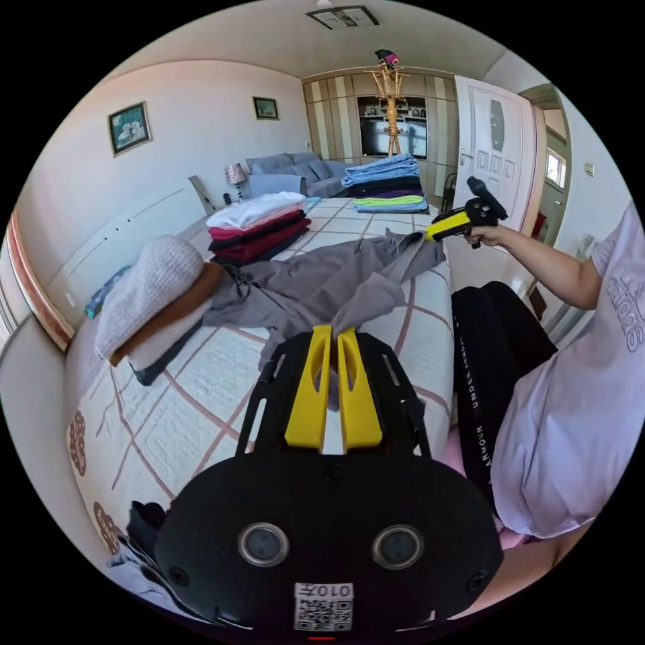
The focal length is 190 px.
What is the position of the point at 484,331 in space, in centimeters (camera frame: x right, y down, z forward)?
(41.4, 0.7, 38.3)

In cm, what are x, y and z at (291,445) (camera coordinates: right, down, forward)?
(-1.2, 4.3, 6.1)

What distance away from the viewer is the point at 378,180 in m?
0.75

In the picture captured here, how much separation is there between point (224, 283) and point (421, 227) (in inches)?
32.28

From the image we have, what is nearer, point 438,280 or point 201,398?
point 201,398

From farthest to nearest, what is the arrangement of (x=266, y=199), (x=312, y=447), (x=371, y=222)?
(x=371, y=222), (x=266, y=199), (x=312, y=447)

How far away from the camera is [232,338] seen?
42.1 centimetres

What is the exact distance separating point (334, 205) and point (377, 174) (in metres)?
0.37

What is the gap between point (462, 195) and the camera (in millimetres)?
1585

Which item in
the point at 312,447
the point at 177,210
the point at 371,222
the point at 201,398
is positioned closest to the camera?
the point at 312,447

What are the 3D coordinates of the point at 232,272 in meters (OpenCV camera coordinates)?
(-0.284, -0.175, 0.533)

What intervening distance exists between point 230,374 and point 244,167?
2.79 metres

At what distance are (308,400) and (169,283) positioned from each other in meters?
0.46

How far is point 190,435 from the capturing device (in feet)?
0.91

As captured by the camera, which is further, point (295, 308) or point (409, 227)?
point (409, 227)

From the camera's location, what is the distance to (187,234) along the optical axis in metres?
1.33

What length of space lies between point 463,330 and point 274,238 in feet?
2.17

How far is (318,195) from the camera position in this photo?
2.12m

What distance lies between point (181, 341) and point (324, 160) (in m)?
4.31

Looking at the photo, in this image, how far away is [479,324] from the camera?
0.40 m

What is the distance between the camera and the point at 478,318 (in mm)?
415

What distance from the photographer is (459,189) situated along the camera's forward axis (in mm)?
1560
